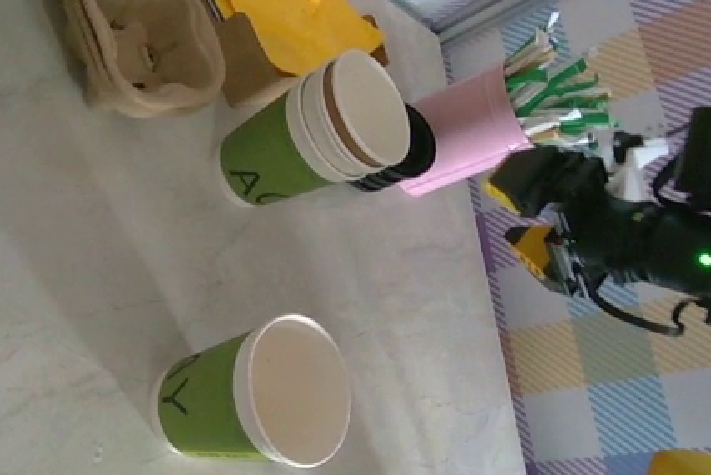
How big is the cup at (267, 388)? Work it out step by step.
True span: about 11.9 cm
Endpoints: (162, 378), (350, 396)
Span in pixels = sqrt((350 - 162)^2 + (396 - 378)^2) = 189 px
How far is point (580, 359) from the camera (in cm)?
84.9
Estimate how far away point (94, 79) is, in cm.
41.7
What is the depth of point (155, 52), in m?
0.482
